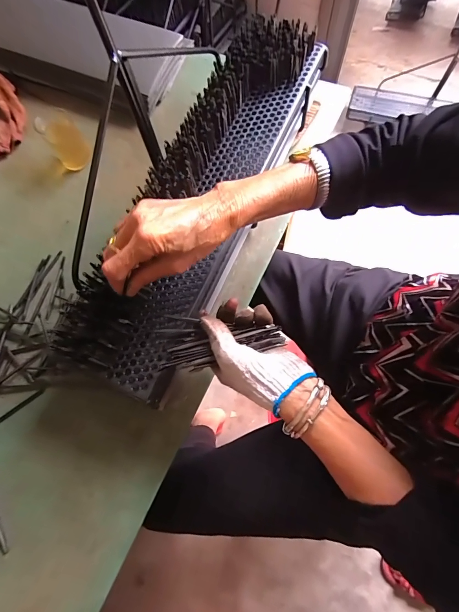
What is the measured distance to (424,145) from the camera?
290 mm

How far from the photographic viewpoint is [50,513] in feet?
1.322

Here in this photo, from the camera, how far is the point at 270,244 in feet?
1.634

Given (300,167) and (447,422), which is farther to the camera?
(300,167)

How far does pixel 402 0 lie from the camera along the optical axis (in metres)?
1.603

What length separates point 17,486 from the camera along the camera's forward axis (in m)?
0.410

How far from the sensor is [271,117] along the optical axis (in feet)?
1.515

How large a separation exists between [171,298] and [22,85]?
65.3 centimetres

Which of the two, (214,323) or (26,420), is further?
(26,420)

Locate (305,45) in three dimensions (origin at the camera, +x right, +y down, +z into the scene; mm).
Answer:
(111, -380, 455)

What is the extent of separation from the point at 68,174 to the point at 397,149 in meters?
0.524

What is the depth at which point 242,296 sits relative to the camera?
47.9 centimetres

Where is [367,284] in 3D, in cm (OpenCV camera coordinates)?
(21.7, -3.4, 49.0)

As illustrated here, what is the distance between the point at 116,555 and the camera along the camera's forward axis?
38.3 cm

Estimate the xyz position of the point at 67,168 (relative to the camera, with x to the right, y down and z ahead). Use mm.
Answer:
(-291, -247, 560)

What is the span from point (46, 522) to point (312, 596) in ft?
2.655

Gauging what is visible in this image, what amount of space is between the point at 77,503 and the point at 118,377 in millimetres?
190

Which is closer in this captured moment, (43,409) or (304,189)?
(304,189)

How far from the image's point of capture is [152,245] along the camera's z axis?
27.3cm

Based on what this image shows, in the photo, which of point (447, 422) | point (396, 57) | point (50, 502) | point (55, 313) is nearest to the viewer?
point (447, 422)

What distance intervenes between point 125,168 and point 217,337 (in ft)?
1.369

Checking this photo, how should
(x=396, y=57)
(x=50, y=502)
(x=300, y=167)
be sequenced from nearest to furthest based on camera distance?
(x=300, y=167) → (x=50, y=502) → (x=396, y=57)

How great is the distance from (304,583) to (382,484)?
827 millimetres
